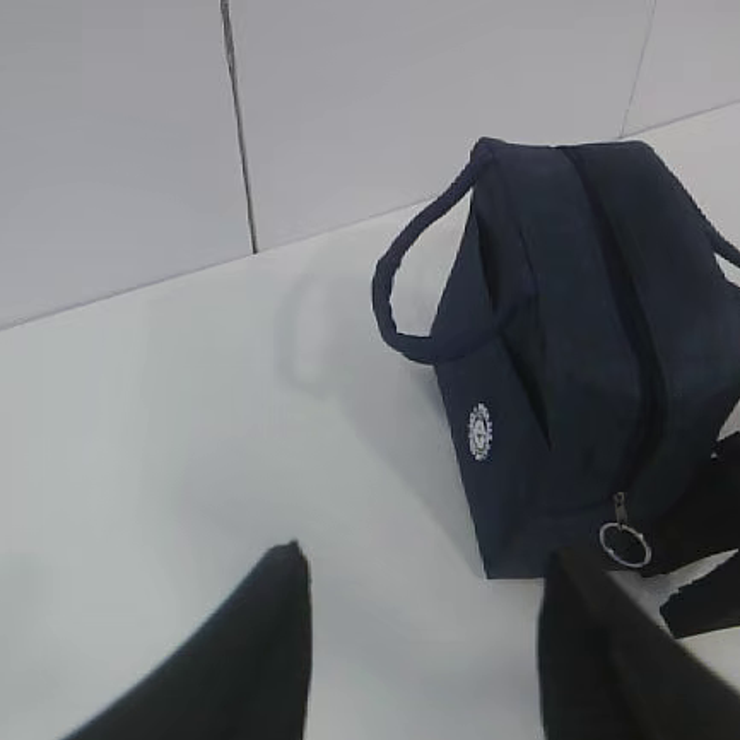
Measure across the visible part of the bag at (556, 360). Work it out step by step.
Real size ≈ 20.4 cm
Endpoints: (462, 470), (693, 201)
Size in pixels = √((693 − 462)² + (470 − 201)²) = 355 px
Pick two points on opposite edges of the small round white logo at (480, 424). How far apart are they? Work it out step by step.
Real size ≈ 3.3 cm
Endpoints: (480, 404), (480, 460)
Size in pixels = 460 − 404 = 56 px
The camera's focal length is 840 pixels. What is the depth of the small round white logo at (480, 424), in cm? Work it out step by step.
Distance = focal length × real size ÷ size in pixels = 840 × 3.3 ÷ 56 = 49.5 cm
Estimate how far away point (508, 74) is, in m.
0.73
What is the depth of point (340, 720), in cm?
44.4
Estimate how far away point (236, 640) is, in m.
0.09
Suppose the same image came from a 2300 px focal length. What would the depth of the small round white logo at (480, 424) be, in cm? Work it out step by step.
Distance = focal length × real size ÷ size in pixels = 2300 × 3.3 ÷ 56 = 135.5 cm
